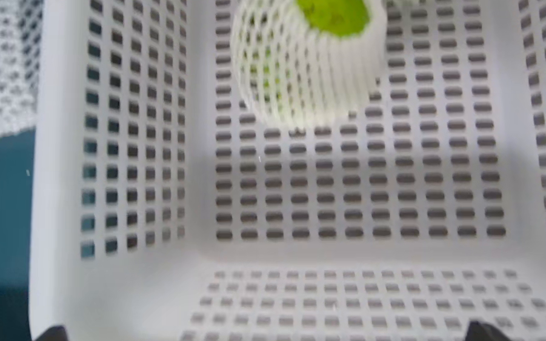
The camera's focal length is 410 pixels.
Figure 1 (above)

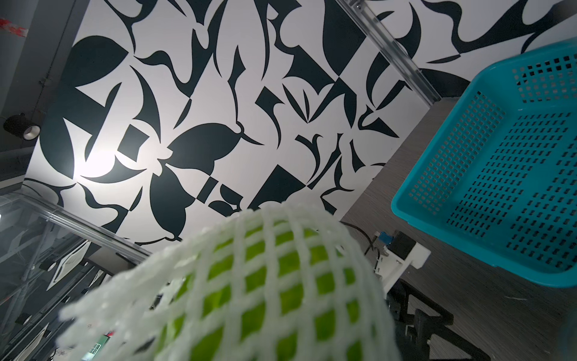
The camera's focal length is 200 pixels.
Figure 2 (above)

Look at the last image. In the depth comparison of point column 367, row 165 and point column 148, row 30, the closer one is point column 148, row 30.
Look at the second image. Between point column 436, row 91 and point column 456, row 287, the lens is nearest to point column 456, row 287.
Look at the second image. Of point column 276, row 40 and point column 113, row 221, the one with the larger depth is point column 113, row 221.
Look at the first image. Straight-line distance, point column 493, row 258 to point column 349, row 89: 12.5 cm.
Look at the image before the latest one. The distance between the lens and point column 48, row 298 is 16.5 cm.
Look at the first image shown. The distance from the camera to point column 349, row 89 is 19.0 cm.
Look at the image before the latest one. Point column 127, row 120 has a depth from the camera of 20.2 cm.
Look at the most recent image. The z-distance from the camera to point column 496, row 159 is 41.3 cm.
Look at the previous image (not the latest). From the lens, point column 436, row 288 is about 21.3 cm away.
